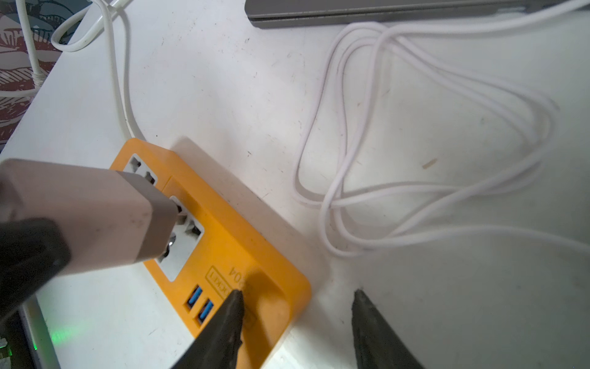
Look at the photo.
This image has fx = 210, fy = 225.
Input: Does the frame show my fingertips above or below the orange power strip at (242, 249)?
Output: below
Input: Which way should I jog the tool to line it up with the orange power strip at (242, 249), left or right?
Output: left
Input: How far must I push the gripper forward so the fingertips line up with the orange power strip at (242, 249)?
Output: ~15 mm
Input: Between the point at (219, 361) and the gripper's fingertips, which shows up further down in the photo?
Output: the point at (219, 361)
